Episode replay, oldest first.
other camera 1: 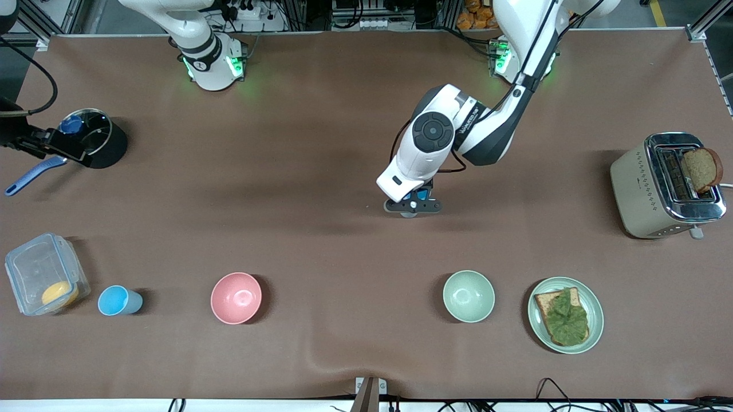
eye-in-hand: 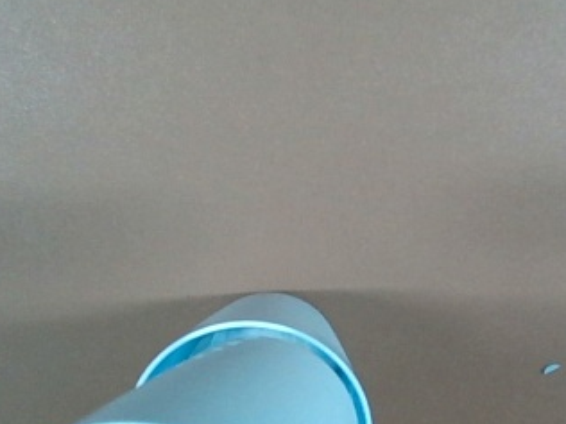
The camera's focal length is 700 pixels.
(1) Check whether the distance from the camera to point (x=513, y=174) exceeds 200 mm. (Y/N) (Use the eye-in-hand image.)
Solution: Y.
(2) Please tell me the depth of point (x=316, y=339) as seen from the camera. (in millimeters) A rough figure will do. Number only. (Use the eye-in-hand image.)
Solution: 251
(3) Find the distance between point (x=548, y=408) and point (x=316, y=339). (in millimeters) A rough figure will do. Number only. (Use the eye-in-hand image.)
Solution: 117
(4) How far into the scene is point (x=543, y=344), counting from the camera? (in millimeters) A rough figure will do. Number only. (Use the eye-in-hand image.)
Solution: 283
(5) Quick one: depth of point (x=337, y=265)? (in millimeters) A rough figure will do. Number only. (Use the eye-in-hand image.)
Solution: 286
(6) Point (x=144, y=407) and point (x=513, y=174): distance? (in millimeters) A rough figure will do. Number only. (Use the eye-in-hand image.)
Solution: 191
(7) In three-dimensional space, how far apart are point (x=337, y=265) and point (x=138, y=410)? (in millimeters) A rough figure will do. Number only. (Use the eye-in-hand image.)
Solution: 159
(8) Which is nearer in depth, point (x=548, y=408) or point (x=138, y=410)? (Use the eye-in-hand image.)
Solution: point (x=138, y=410)
